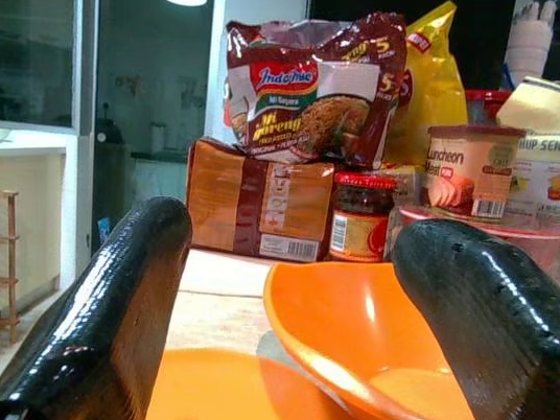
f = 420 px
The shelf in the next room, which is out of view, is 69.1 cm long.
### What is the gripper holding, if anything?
The gripper does not appear to be holding anything, as its black fingers are spread apart.

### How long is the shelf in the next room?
The shelf in the next room is 69.1 cm long.

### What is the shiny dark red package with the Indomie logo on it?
It is a multipack of Indomie Mi Goreng instant fried noodles.

### Distance from camera to the point at x=300, y=132: does it exceed 60cm?
No.

### Range to the jar located at x=356, y=219? A rough figure will do. Use a full sentence.
The photo places the jar located at x=356, y=219 at a depth of 42cm.

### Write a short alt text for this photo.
Two black gripper fingers reach toward orange dishes on a table, with packaged foods stacked behind them.

